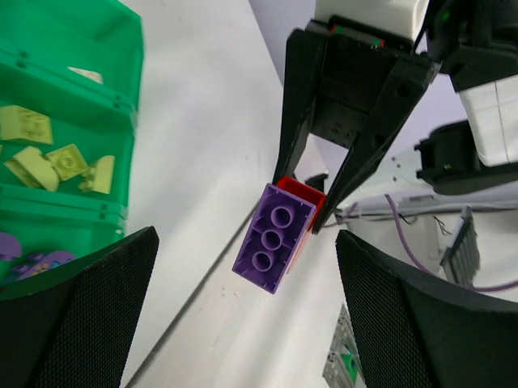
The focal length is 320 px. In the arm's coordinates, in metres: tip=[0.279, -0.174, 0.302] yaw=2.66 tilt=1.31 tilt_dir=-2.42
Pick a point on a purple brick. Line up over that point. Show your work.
Purple brick: at (274, 236)
Spot straight below the gripper: (23, 252)
Gap right in the picture ≈ 0.047 m
Gap up in the picture ≈ 0.005 m
Picture right, in the arm's axes = (cos(yaw), sin(yaw)) = (cos(2.66), sin(2.66)) = (-0.886, 0.463)
Picture up, in the arm's axes = (-sin(yaw), cos(yaw)) = (-0.463, -0.886)
Move = gap right × picture right + gap up × picture up = 0.047 × (-0.886, 0.463) + 0.005 × (-0.463, -0.886) = (-0.044, 0.017) m
Goal = tip + move = (0.279, -0.174) + (-0.044, 0.017) = (0.235, -0.157) m
Length of the move = √((-0.044)² + 0.017²) = 0.047 m
Lined up to begin with (within 0.02 m)? 0.047 ≥ 0.02, so no
